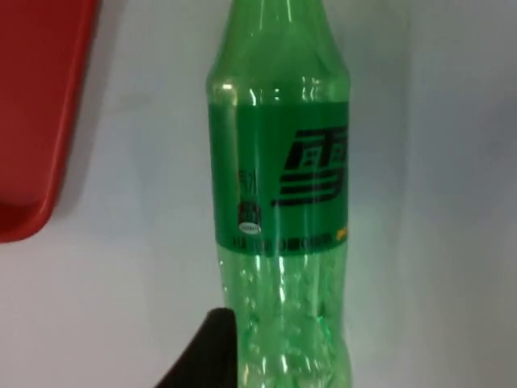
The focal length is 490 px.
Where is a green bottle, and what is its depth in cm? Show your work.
Position in the image: (279, 81)
Opposite edges: (213, 194), (347, 193)
Size in pixels = √((347 − 213)² + (194 − 193)²) = 134 px
True size ≈ 5.8 cm
Depth = focal length × true size ÷ size in pixels = 490 × 5.8 ÷ 134 = 21.2 cm
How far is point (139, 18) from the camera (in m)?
0.25
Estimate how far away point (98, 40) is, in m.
0.25
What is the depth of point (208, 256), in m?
0.27
